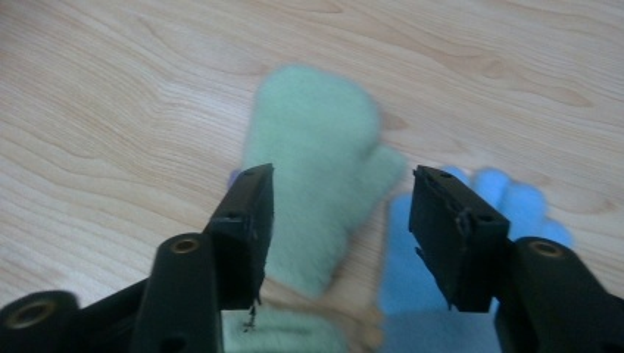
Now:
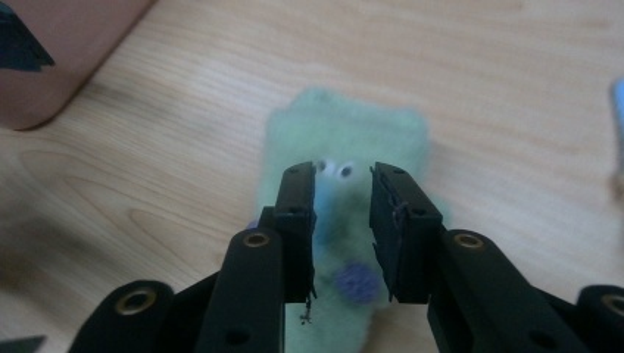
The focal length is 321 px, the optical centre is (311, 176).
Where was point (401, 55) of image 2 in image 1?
[189, 151]
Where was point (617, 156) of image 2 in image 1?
[376, 281]
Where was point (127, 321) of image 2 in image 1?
on the gripper
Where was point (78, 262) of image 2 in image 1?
out of view
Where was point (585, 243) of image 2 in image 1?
out of view
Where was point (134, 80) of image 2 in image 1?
out of view
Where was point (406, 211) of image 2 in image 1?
on the gripper
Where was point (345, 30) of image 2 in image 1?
[137, 117]
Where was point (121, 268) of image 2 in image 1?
out of view
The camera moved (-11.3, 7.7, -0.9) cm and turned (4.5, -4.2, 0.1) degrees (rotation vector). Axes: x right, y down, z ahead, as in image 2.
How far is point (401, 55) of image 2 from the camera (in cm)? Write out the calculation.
In image 1: (189, 151)
Lens distortion: small
Without the rotation = (189, 151) rotated by (-4.5, 4.2, -0.1) degrees = (216, 177)
Disparity in x = 216 - 401 = -185 px
Pixels from centre = 216 - 311 = -95 px
Depth = (focal length * move right - pixels from centre * move ahead) / disparity = (321 * (-11.3) - (-95) * (-0.9)) / (-185) = (-3627.3 - 85.5) / (-185) = -3712.8 / (-185) = 20.1 cm
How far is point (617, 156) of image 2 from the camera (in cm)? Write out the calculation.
In image 1: (376, 281)
Lens distortion: small
Without the rotation = (376, 281) rotated by (-4.5, 4.2, -0.1) degrees = (403, 312)
Disparity in x = 403 - 617 = -214 px
Pixels from centre = 403 - 311 = 92 px
Depth = (focal length * move right - pixels from centre * move ahead) / disparity = (321 * (-11.3) - 92 * (-0.9)) / (-214) = (-3627.3 - (-82.8)) / (-214) = -3544.5 / (-214) = 16.6 cm
